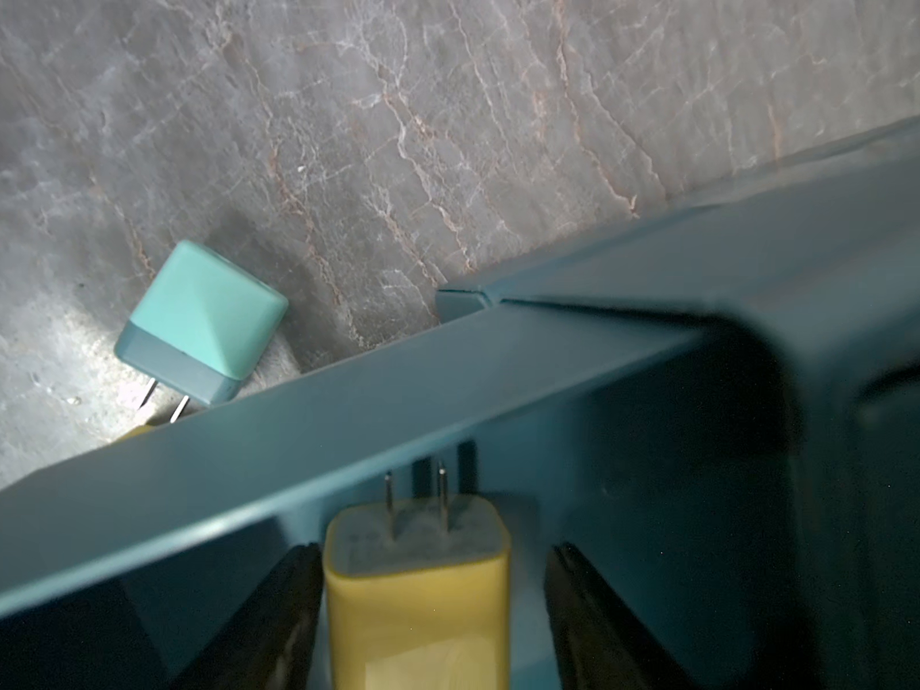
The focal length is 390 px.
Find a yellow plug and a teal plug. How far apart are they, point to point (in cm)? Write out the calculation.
Yellow plug: at (416, 564), depth: about 8.1 cm
Teal plug: at (204, 319), depth: about 13.7 cm
Gap across the image: about 9.3 cm
Depth gap = 13.7 - 8.1 = 5.6 cm
Total distance = sqrt(gap across the image^2 + depth gap^2) = sqrt(9.3^2 + 5.6^2) = 10.9 cm
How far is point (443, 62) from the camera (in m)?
0.166
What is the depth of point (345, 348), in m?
0.175
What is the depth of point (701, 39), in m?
0.190
